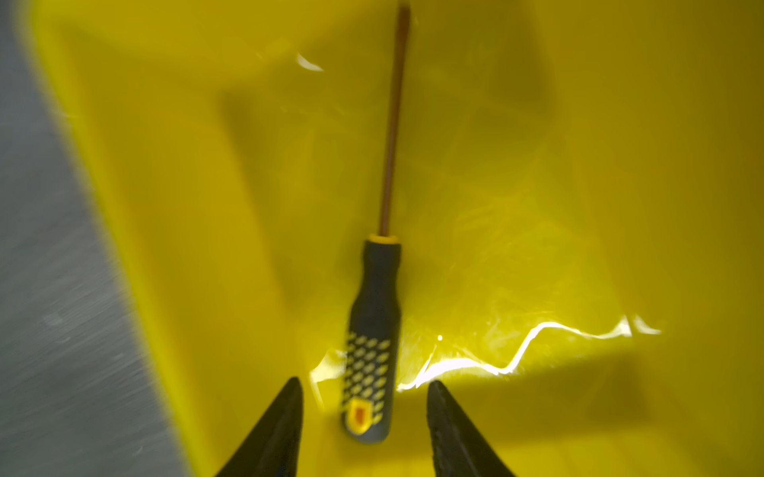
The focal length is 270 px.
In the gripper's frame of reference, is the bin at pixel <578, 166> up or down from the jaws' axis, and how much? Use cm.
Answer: 6.3 centimetres up in the wrist view.
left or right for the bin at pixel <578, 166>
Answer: That's right.
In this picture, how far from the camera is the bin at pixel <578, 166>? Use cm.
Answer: Estimated at 11.3 centimetres.
